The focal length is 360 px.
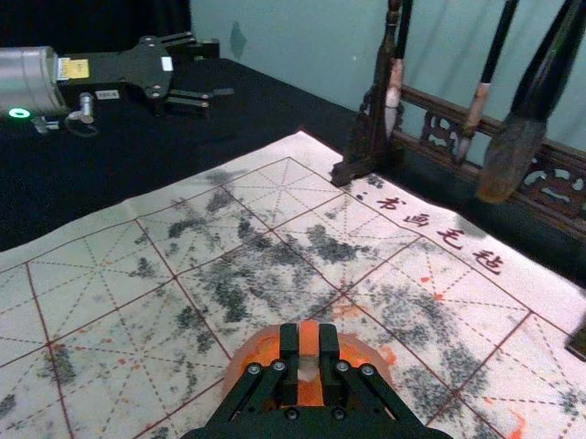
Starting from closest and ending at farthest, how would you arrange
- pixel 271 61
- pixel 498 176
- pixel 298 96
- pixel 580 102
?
pixel 498 176 → pixel 580 102 → pixel 298 96 → pixel 271 61

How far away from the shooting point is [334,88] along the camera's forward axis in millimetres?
567

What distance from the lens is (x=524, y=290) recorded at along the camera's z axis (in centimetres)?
27.9

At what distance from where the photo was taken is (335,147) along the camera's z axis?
466 millimetres

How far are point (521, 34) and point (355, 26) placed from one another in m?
0.218

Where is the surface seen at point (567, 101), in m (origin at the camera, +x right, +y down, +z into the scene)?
(0.259, -0.111, 0.334)

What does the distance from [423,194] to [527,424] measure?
0.226 meters

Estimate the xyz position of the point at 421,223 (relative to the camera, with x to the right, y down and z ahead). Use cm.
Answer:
(12.5, 0.4, 34.3)

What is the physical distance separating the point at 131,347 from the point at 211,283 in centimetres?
7.6

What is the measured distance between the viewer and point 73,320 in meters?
0.274

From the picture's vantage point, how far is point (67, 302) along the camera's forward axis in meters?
0.287

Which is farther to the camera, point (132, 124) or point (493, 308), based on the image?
point (132, 124)

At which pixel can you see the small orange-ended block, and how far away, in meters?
(308, 343), 0.152 meters

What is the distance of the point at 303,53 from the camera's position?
59.7cm

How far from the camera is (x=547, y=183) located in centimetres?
26.0

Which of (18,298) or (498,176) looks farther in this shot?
(18,298)

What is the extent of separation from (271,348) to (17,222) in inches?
12.14

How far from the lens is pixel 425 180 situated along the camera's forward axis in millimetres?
399
